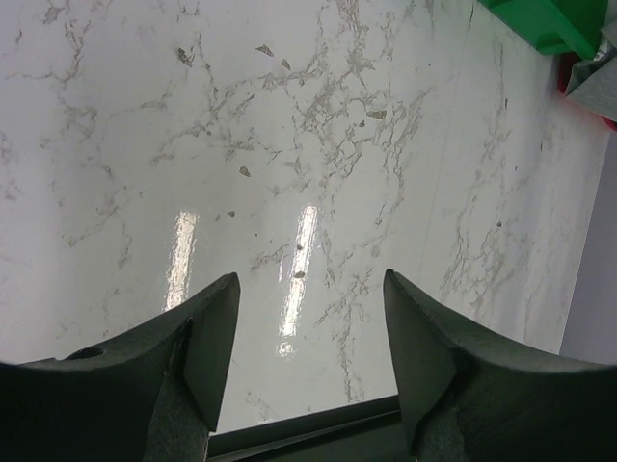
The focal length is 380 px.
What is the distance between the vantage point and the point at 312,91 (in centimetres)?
31.2

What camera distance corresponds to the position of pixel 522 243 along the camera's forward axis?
581 millimetres

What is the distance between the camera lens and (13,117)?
0.663ft

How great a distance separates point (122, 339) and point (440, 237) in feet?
1.362

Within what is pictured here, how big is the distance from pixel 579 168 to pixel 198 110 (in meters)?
0.691

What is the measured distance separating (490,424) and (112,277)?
243mm

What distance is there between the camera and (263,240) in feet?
1.007

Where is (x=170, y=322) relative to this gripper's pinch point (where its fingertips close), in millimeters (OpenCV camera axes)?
(-33, 4, -57)

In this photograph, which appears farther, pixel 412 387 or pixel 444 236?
pixel 444 236

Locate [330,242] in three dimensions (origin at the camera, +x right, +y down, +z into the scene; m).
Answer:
(0.015, 0.009, 0.349)

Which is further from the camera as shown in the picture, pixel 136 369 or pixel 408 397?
pixel 408 397

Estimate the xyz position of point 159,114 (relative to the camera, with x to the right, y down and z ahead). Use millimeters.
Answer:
(-101, -78, 245)

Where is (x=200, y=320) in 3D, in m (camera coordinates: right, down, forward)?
(-0.029, 0.022, 0.097)

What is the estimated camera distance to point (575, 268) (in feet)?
2.406

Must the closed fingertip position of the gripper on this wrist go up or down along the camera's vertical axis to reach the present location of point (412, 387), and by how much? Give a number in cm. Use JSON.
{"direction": "down", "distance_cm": 2.5}

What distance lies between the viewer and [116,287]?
24.7 centimetres

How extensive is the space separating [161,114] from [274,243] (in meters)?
0.129

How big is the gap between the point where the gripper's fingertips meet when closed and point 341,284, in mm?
222

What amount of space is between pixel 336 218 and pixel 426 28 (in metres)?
0.218

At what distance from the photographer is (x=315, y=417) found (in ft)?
1.238

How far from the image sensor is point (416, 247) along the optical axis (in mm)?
427

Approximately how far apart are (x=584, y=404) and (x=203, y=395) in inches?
3.41

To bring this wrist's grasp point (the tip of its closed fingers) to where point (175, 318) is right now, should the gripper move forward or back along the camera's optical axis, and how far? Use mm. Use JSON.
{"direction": "back", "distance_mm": 53}

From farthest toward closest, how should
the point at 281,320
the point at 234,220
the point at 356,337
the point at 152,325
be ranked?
the point at 356,337 → the point at 281,320 → the point at 234,220 → the point at 152,325

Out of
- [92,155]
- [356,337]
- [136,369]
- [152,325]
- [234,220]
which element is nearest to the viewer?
[136,369]

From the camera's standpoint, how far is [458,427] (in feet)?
0.236

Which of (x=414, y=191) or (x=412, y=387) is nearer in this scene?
(x=412, y=387)
